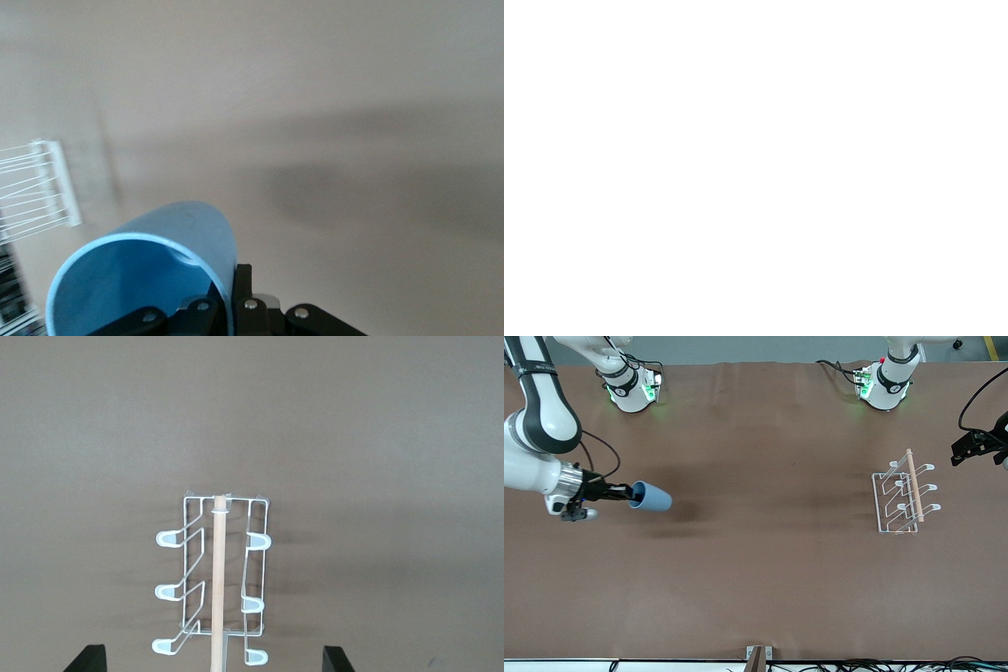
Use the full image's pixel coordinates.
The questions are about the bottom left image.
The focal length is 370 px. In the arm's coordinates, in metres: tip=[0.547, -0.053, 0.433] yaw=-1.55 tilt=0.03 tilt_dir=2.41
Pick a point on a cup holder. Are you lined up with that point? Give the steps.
Cup holder: pixel (214, 591)
Going straight down, the gripper lands at: (236, 538)
Offset right in the picture ≈ -0.023 m
Offset up in the picture ≈ -0.040 m
Picture right, in the arm's axes = (cos(yaw), sin(yaw)) = (cos(-1.55), sin(-1.55)) = (0.021, -1.000)
Picture up, in the arm's axes = (-sin(yaw), cos(yaw)) = (1.000, 0.021)
Move = offset right × picture right + offset up × picture up = -0.023 × (0.021, -1.000) + (-0.040) × (1.000, 0.021) = (-0.040, 0.022) m
New position = tip + move = (0.547, -0.053) + (-0.040, 0.022) = (0.507, -0.031) m
Length of the move = √((-0.040)² + 0.022²) = 0.046 m
Lined up (within 0.02 m)? 0.046 ≥ 0.02, so no
